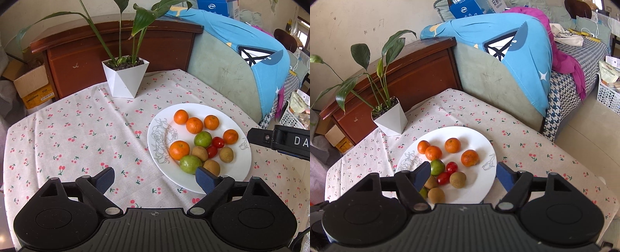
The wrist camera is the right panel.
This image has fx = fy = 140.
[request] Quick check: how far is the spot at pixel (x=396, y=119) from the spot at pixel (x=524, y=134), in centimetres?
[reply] Straight line: 31.6 cm.
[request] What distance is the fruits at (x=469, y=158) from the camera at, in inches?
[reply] Maybe 9.4 in.
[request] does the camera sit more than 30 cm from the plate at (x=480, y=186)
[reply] nope
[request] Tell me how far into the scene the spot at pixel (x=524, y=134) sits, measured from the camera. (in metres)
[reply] Roughly 0.279 m from the viewpoint.
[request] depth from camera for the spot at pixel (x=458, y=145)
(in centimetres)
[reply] About 27.5 cm from the camera.
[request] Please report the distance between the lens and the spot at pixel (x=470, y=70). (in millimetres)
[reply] It's roughly 432 mm from the lens.
